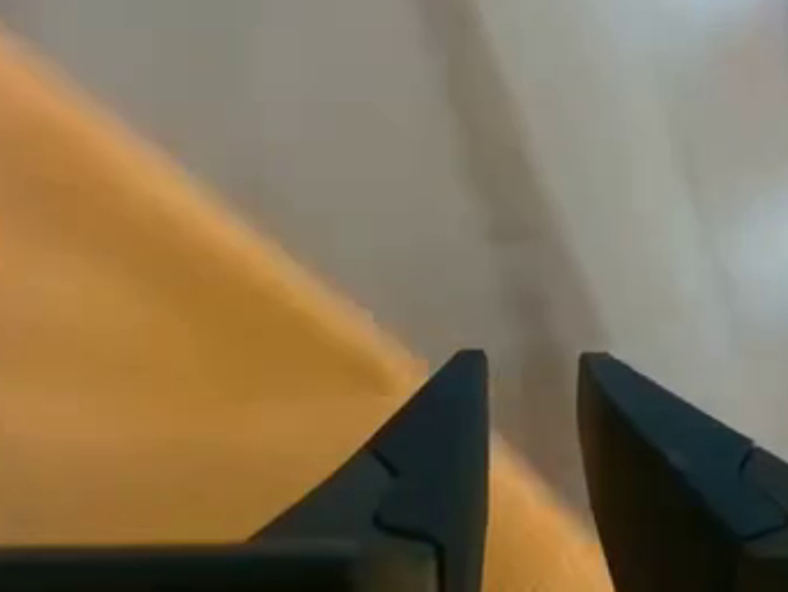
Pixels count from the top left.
left or right from the jaws to the orange towel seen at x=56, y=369 ... Left
jaw tips to the orange towel forward along the tool axis ... 0.6in
